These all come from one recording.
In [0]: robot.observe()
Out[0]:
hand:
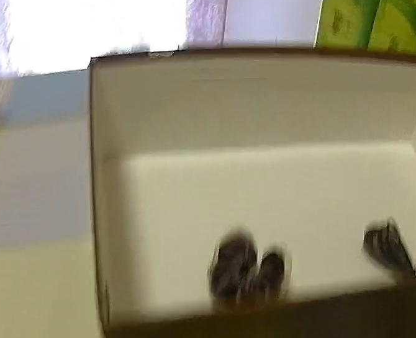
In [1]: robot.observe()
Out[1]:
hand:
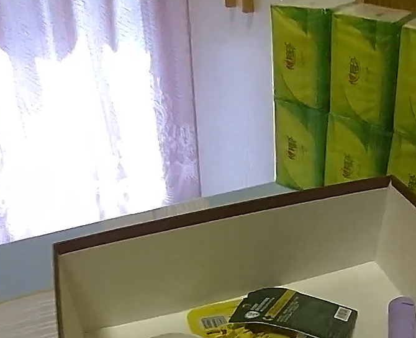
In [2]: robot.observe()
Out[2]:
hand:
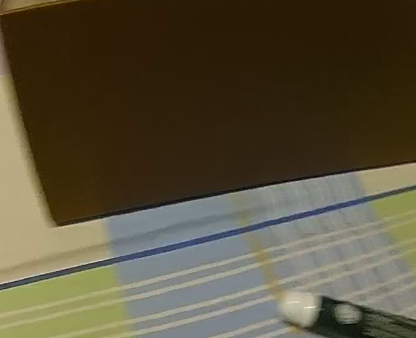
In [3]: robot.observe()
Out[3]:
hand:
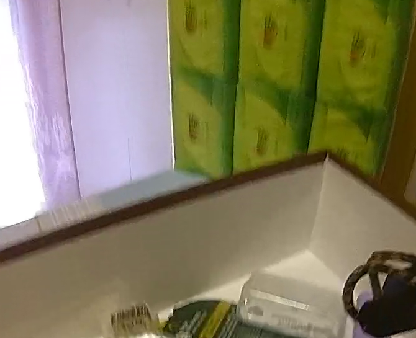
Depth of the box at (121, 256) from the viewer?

327 millimetres

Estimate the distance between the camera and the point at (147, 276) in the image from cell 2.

213 millimetres

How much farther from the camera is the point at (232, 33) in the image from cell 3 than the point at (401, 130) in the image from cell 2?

223 millimetres

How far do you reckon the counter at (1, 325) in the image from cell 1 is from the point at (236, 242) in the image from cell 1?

273 millimetres

